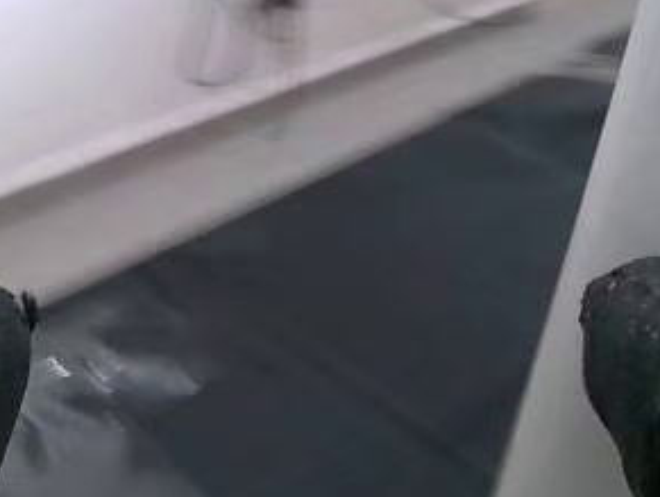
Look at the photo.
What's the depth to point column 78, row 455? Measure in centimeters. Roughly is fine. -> Approximately 29 cm
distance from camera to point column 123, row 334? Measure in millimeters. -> Approximately 341 mm
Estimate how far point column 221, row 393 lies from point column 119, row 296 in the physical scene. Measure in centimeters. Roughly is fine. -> Approximately 7 cm
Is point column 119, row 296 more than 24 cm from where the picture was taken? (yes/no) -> Yes
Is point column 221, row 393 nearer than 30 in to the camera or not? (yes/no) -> Yes
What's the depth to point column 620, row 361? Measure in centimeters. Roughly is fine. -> Approximately 9 cm
